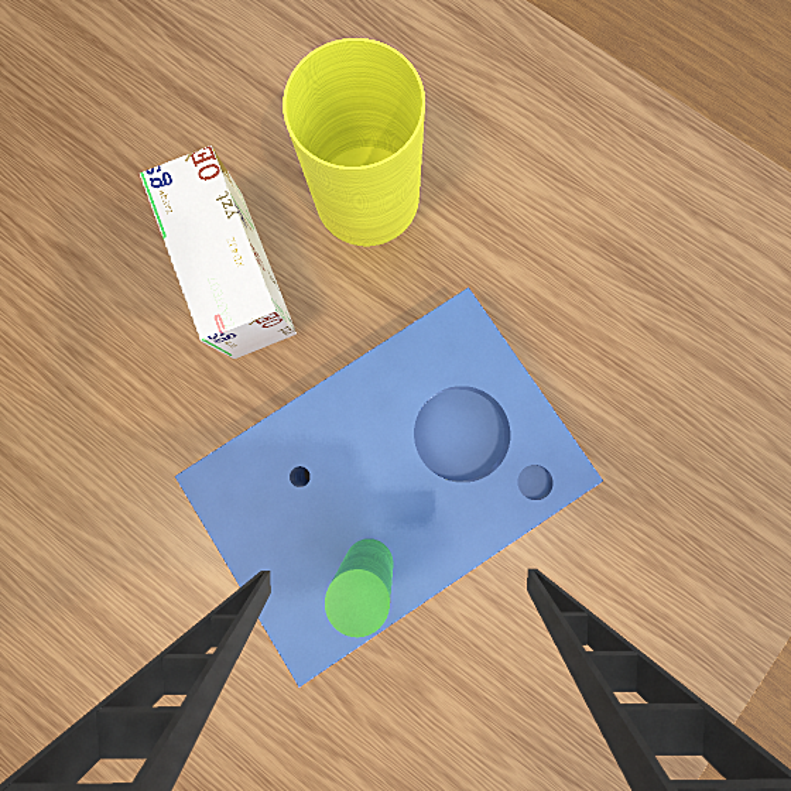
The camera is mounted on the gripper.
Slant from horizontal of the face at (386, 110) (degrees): 90°
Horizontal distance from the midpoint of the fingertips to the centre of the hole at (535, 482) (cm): 8 cm
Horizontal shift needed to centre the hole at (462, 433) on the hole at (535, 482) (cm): 5 cm
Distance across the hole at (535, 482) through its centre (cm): 2 cm
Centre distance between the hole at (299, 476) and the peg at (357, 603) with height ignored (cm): 6 cm
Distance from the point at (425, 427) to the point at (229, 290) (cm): 13 cm
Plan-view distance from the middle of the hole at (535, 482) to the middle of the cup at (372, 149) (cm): 21 cm
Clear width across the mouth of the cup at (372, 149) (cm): 7 cm
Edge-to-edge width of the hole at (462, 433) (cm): 5 cm
